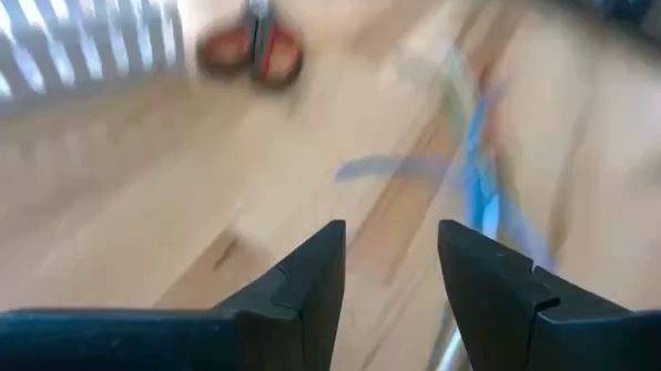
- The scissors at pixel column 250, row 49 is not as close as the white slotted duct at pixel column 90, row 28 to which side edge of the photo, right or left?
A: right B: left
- B
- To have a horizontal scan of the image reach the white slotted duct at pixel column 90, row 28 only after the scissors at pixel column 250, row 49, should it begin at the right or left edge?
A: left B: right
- B
